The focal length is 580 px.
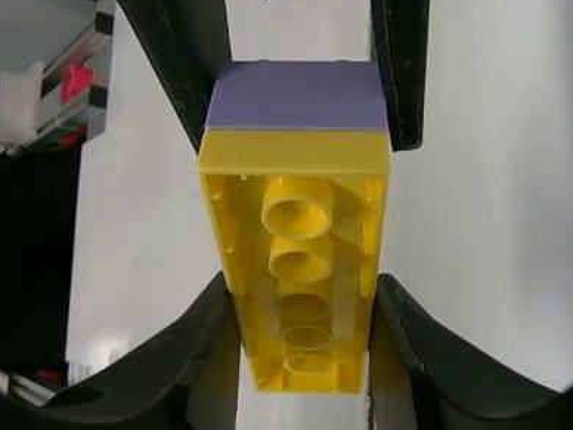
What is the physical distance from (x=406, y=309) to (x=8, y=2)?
5.252 feet

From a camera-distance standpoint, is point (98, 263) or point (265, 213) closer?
point (265, 213)

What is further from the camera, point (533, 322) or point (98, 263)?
point (98, 263)

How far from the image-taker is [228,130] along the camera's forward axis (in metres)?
0.100

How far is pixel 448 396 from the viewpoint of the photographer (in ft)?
0.237

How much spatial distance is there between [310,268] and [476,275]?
21.9 cm

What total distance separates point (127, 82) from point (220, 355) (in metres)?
0.707

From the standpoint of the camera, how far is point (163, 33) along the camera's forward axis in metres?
0.099

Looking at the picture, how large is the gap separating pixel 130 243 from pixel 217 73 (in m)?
0.610

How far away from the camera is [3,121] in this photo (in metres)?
1.022

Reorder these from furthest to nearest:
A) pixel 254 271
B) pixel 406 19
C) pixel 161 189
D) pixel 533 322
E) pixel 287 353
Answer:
pixel 161 189
pixel 533 322
pixel 287 353
pixel 254 271
pixel 406 19

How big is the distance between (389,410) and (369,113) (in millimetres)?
57

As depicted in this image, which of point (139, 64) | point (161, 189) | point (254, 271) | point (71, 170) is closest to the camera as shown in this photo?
point (254, 271)

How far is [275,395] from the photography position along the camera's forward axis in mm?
442

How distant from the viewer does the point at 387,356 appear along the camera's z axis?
11.2 centimetres

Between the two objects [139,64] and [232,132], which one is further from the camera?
[139,64]

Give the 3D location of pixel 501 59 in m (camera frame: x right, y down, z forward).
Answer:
(0.119, -0.086, 0.314)

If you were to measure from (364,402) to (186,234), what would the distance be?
279 millimetres

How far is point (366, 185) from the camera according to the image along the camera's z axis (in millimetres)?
101

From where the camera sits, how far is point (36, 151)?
1042mm

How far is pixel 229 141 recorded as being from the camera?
9.8 cm

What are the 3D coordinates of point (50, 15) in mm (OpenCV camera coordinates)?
(-602, -511, 1500)

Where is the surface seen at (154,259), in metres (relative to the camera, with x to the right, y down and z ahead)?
(-0.143, 0.048, 0.640)
